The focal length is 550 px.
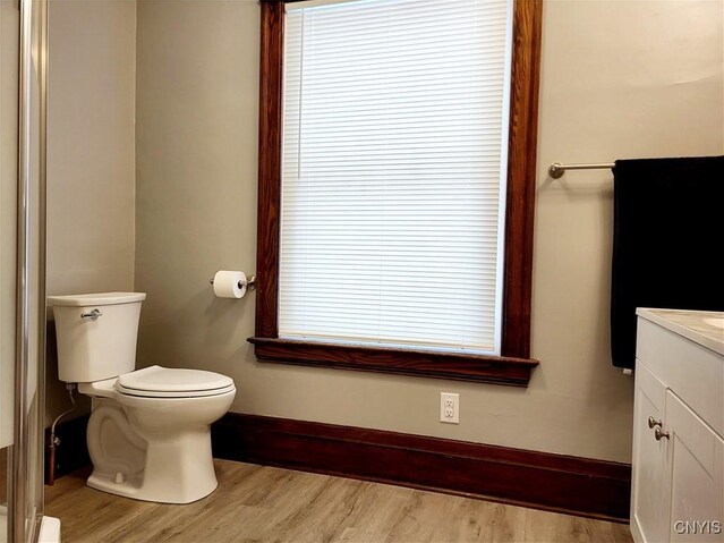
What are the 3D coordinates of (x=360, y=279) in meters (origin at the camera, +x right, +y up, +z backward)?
(0.00, -0.03, -2.38)

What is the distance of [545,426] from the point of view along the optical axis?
2122 millimetres

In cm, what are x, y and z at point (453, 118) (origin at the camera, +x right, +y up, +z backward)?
(37, 61, -223)

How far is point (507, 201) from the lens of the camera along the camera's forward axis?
83.9 inches

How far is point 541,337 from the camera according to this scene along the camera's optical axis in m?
2.12

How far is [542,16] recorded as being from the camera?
207cm

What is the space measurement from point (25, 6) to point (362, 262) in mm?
1489

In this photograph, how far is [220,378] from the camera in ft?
7.15

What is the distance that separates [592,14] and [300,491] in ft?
6.99

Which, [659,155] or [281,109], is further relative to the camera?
[281,109]

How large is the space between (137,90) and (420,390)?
1.95 meters

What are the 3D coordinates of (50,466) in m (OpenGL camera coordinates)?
(-1.26, -0.79, -2.23)

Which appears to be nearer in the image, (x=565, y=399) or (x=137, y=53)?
(x=565, y=399)

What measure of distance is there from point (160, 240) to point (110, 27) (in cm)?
99

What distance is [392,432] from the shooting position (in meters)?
2.32

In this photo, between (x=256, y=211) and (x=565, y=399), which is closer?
(x=565, y=399)

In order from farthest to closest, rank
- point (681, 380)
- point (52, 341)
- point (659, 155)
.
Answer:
point (52, 341)
point (659, 155)
point (681, 380)

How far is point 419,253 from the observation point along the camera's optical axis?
229 centimetres

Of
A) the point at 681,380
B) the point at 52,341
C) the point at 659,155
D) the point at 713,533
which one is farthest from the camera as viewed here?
the point at 52,341

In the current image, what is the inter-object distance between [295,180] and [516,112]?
0.97 metres

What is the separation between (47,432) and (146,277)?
80 cm

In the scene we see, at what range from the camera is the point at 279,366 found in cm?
249

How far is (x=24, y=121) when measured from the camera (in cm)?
119
